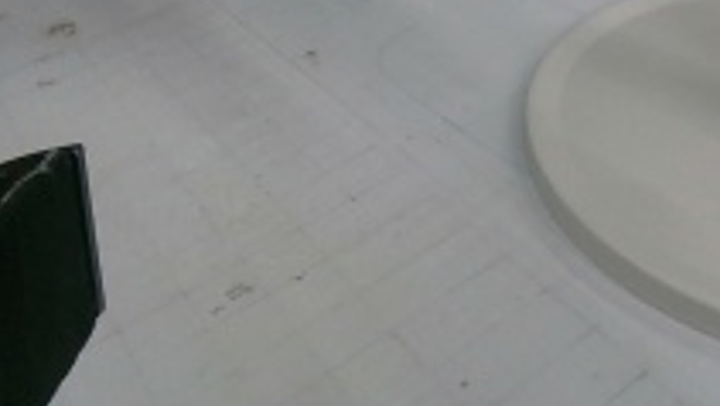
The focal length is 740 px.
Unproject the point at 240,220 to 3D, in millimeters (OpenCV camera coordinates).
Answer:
(-45, 6, 282)

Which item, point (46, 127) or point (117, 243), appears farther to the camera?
point (46, 127)

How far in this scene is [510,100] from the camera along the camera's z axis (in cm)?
31.1

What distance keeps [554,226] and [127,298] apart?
0.150 meters

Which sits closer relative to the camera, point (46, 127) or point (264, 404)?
point (264, 404)

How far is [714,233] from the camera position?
0.232 metres

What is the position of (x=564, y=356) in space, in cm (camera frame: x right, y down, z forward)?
(6.0, 4.5, 22.2)

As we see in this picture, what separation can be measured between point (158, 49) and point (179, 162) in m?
0.098

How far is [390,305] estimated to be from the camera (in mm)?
244

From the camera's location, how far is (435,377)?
22.3cm

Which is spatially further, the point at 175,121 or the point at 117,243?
the point at 175,121

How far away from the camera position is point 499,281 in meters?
0.245

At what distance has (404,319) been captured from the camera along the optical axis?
23.9 cm

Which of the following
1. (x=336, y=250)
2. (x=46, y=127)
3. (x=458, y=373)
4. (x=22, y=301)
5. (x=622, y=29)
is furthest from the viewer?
(x=46, y=127)

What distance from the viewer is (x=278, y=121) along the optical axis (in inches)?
12.75

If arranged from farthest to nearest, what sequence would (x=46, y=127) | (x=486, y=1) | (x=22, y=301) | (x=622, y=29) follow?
(x=486, y=1) > (x=46, y=127) > (x=622, y=29) > (x=22, y=301)

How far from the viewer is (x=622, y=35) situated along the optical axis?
31.7 centimetres

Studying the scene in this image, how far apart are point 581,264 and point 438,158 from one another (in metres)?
0.073

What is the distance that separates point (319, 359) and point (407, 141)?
0.106 metres

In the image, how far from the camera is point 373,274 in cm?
25.4

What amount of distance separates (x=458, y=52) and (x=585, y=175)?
0.359 ft

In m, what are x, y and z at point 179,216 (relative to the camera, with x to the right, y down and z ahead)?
(-0.070, 0.005, 0.288)

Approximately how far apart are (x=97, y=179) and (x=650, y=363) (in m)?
0.222
